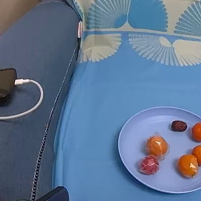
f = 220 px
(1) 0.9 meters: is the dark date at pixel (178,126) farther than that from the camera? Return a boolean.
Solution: False
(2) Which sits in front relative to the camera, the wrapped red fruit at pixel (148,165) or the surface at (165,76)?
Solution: The wrapped red fruit at pixel (148,165).
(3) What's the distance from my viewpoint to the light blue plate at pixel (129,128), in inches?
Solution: 16.8 inches.
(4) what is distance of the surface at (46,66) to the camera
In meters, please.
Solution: 0.447 meters.
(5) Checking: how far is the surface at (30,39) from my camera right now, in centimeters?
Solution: 48.1 centimeters.
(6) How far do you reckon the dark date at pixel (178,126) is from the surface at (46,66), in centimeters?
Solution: 30.1 centimeters.
